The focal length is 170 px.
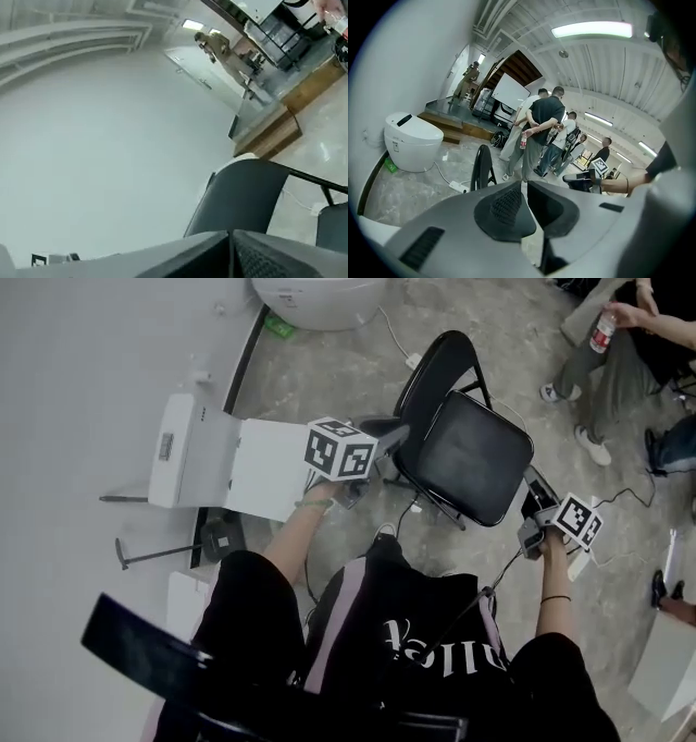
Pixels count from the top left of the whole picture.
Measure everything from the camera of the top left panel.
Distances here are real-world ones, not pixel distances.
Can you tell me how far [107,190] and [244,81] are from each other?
11.605ft

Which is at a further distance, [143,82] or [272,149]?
[143,82]

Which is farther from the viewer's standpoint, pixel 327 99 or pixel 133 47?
pixel 133 47

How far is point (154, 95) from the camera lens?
2.456 m

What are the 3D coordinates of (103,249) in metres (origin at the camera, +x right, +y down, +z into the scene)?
(-0.529, 0.739, 1.052)

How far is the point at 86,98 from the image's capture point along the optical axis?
1.849m

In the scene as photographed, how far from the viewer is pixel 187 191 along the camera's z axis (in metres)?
1.665

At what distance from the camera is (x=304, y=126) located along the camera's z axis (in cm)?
146.9

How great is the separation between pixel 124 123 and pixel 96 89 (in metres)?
0.582

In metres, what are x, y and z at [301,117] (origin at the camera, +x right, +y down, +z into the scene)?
(1.515, -0.286, 1.621)

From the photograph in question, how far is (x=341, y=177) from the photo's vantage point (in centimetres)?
70.3

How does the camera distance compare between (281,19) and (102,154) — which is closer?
(102,154)

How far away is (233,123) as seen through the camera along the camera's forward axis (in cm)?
308.0

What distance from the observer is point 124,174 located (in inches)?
59.51

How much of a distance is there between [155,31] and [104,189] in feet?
11.028

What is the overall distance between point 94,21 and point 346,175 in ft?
9.480

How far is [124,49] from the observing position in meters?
2.893

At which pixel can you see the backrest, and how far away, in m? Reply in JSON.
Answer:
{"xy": [245, 197], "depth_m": 0.395}
